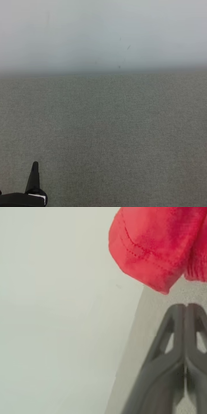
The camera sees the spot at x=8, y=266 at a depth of 60.0 cm.
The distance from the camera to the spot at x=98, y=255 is 59.9 cm.
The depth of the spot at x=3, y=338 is 67.8 cm.
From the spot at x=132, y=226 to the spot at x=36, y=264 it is 42.9 cm.
